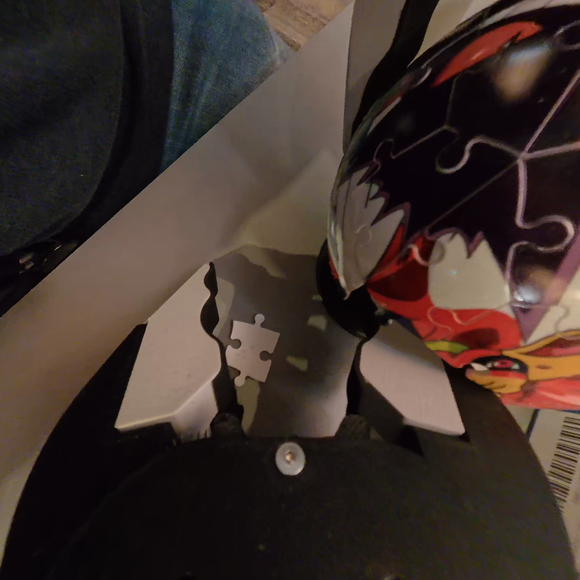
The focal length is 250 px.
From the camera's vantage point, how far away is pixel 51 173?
132 mm

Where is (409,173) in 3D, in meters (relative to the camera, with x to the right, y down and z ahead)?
(0.028, -0.027, 0.057)

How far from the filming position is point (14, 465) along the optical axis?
11.4 centimetres

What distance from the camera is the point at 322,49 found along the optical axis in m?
0.21

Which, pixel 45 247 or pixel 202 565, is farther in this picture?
pixel 45 247

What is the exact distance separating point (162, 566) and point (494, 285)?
2.94 inches

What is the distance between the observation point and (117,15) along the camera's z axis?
14.1 cm

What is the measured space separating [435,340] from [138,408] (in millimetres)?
78

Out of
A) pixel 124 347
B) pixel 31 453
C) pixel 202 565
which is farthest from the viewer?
pixel 31 453

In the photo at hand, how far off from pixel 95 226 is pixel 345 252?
0.533 ft

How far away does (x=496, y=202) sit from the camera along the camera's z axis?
0.151 feet

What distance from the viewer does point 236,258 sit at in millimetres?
155

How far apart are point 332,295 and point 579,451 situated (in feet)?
0.48

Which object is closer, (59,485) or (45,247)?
(59,485)

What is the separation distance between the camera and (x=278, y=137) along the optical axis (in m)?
0.18

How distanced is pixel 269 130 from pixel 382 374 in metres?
0.19

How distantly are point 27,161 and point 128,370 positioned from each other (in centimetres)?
13.3

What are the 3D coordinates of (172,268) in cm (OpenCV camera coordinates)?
(-7.1, -1.3, 14.8)

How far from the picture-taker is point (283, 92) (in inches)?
7.69

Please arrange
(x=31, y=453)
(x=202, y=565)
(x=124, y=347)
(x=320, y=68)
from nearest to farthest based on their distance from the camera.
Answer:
(x=202, y=565) < (x=124, y=347) < (x=31, y=453) < (x=320, y=68)

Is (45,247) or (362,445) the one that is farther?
(45,247)

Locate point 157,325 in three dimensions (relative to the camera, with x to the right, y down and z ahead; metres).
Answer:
(-0.047, 0.013, 0.087)

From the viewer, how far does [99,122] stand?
142mm
